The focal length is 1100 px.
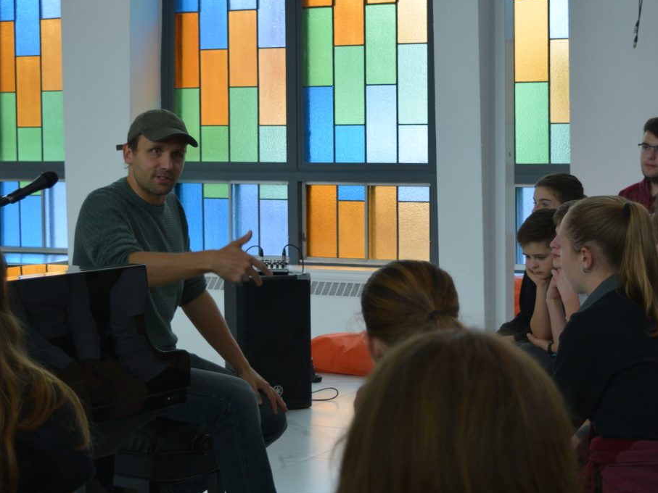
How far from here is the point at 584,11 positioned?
20.3 feet

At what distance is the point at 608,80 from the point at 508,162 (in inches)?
48.7

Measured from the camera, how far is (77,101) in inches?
289

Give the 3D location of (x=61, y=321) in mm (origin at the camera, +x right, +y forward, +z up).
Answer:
(-663, 2786, -185)

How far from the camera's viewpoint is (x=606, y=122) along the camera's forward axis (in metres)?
6.20

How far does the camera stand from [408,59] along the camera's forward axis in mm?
7040

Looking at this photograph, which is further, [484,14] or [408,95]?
[408,95]

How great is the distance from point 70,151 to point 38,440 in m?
5.46

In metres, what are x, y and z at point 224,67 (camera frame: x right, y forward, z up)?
(-0.71, 7.48, 1.21)

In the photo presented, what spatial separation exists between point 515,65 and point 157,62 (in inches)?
97.4

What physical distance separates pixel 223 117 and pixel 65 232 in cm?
147

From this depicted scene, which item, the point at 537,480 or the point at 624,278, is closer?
the point at 537,480

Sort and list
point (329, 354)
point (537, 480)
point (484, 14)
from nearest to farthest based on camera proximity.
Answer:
point (537, 480) < point (484, 14) < point (329, 354)

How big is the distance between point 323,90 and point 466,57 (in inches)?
89.6

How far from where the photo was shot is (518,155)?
6868mm

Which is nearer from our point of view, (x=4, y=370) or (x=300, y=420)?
(x=4, y=370)

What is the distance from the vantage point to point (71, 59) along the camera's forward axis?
7.31m

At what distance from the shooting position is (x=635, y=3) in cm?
609

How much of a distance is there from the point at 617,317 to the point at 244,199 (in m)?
5.43

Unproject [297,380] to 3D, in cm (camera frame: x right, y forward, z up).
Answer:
(-16, 578, -70)

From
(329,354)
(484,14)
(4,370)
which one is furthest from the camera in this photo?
(329,354)

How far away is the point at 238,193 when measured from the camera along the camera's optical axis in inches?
298

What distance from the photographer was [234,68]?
7.45 metres
